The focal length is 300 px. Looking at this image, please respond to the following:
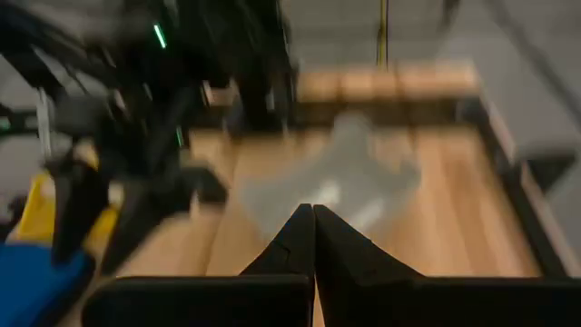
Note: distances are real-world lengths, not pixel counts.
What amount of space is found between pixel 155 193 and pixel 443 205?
34.0 cm

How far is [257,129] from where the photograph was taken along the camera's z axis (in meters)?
0.513

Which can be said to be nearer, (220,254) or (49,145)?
(220,254)

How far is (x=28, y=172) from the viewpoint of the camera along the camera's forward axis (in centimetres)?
51.8

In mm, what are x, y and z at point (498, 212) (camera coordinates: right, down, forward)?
(262, 58, 364)

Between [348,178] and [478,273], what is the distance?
190mm

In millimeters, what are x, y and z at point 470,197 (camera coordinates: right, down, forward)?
(237, 42, 382)

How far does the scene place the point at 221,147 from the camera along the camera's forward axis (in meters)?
0.501

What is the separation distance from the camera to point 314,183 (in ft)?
1.399

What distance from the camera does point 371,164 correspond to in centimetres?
40.8

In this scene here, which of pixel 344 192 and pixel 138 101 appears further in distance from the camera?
pixel 344 192

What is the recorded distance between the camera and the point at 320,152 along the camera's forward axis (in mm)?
442

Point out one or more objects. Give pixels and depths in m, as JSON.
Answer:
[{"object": "tray", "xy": [336, 183], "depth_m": 0.423}]

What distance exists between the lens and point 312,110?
19.91 inches

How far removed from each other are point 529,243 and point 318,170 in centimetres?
26.7

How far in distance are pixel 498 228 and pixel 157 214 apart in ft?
1.241

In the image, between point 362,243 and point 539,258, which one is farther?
point 539,258

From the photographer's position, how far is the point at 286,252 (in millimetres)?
69
